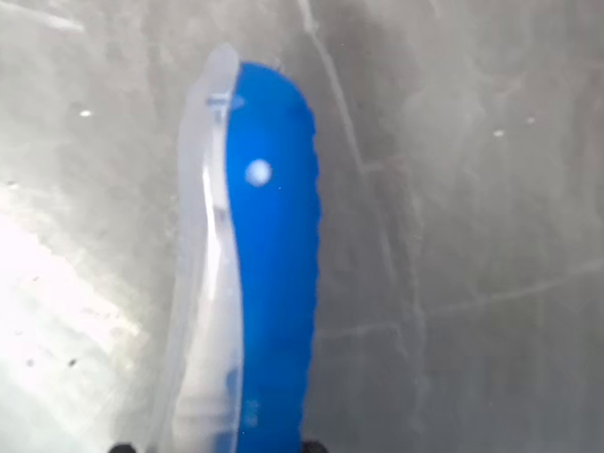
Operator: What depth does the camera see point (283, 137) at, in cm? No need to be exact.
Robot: I'd estimate 8 cm.
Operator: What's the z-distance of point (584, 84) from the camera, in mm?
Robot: It's roughly 113 mm from the lens.
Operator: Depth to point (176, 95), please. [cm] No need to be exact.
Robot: Looks like 11 cm.
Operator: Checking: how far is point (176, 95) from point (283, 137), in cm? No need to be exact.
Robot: I get 4 cm.
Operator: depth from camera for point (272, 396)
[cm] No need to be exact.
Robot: It's roughly 9 cm from the lens.
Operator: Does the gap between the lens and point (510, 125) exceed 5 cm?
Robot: Yes.
